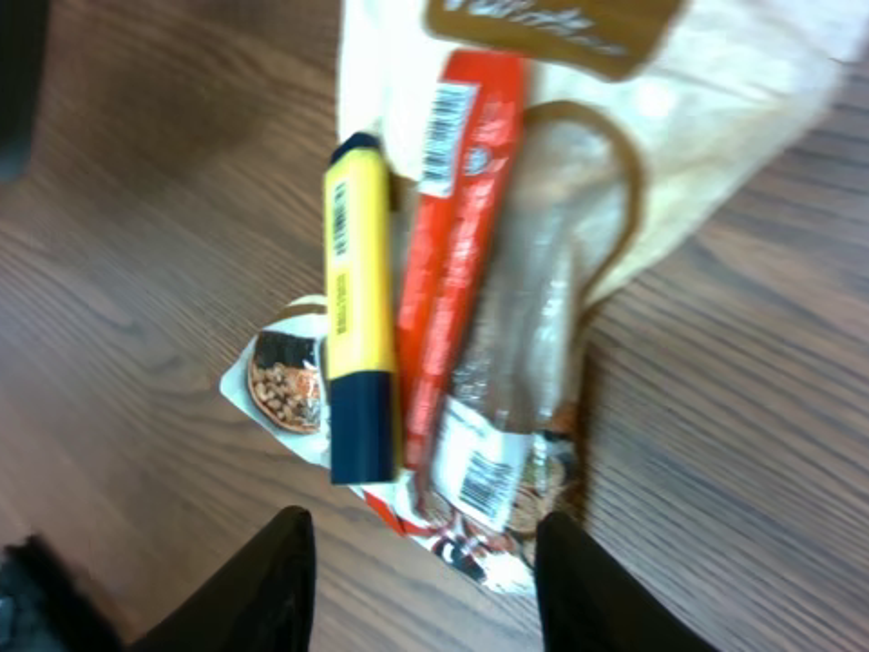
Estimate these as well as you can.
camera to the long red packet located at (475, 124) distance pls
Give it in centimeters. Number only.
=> 16.2
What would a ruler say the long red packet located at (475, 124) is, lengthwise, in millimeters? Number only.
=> 107
